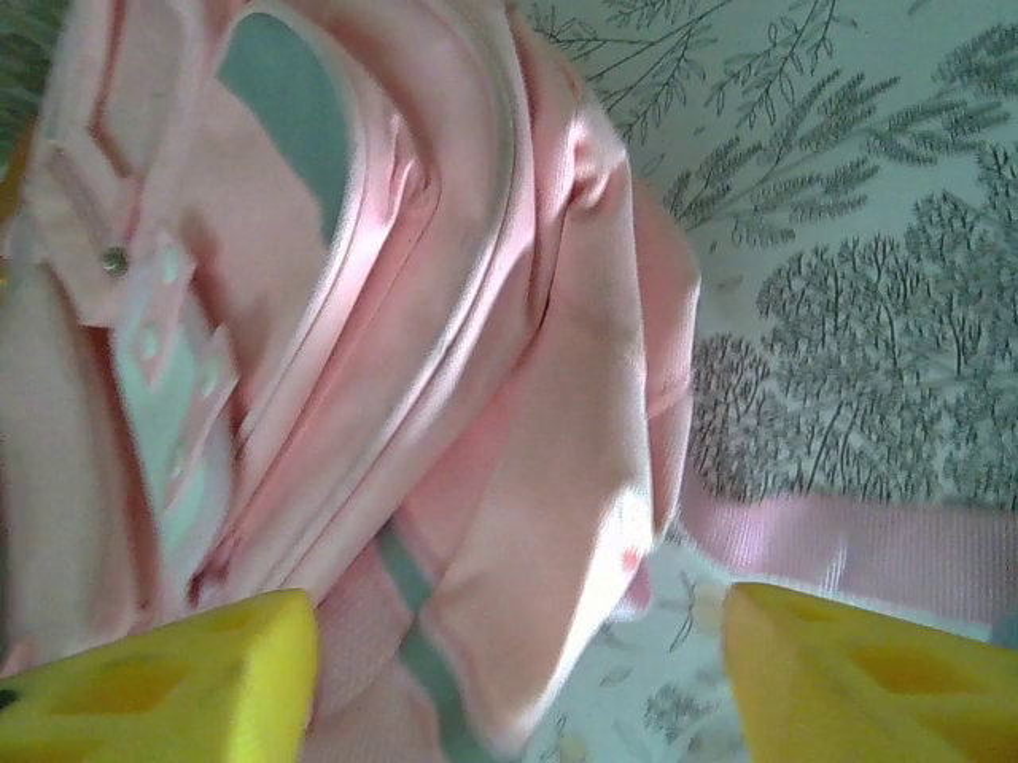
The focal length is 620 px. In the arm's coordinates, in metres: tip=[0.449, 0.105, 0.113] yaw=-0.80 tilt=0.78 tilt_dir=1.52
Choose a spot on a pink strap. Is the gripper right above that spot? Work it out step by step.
Pink strap: pixel (939, 560)
Going straight down, the gripper lands at: (609, 579)
Error right in the image ≈ 0.052 m
Error up in the image ≈ -0.003 m
Image right, in the arm's axes = (cos(yaw), sin(yaw)) = (cos(-0.80), sin(-0.80)) = (0.697, -0.717)
Image up, in the arm's axes = (-sin(yaw), cos(yaw)) = (0.717, 0.697)
Move = error right × image right + error up × image up = 0.052 × (0.697, -0.717) + (-0.003) × (0.717, 0.697) = (0.034, -0.039) m
Target = tip + move = (0.449, 0.105) + (0.034, -0.039) = (0.483, 0.066) m
Distance to move = √(0.034² + (-0.039)²) = 0.052 m
Lined up (within 0.02 m)? 0.052 ≥ 0.02, so no
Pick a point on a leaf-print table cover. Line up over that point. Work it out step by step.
Leaf-print table cover: pixel (829, 142)
Going straight down, the gripper lands at: (609, 579)
Error right in the image ≈ 0.037 m
Error up in the image ≈ 0.104 m
Image right, in the arm's axes = (cos(yaw), sin(yaw)) = (cos(-0.80), sin(-0.80)) = (0.697, -0.717)
Image up, in the arm's axes = (-sin(yaw), cos(yaw)) = (0.717, 0.697)
Move = error right × image right + error up × image up = 0.037 × (0.697, -0.717) + 0.104 × (0.717, 0.697) = (0.100, 0.046) m
Target = tip + move = (0.449, 0.105) + (0.100, 0.046) = (0.549, 0.151) m
Distance to move = √(0.100² + 0.046²) = 0.110 m
Already lined up (within 0.02 m)? 0.110 ≥ 0.02, so no
